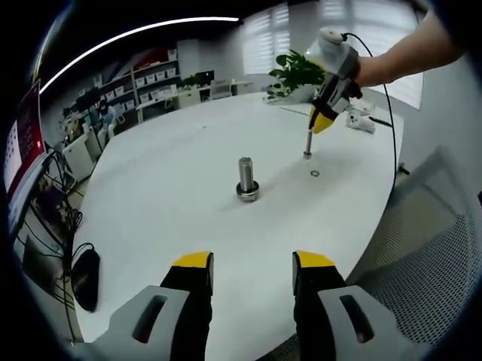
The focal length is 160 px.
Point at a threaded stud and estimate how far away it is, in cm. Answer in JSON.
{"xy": [247, 177], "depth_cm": 23.0}
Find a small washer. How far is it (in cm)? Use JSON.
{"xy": [315, 174], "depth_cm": 29.7}
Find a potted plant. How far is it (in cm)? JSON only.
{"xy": [297, 71], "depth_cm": 75.3}
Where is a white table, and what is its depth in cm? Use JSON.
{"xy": [166, 187], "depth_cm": 29.0}
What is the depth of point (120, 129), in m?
3.466
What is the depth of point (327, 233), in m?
0.194
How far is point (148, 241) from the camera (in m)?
0.194
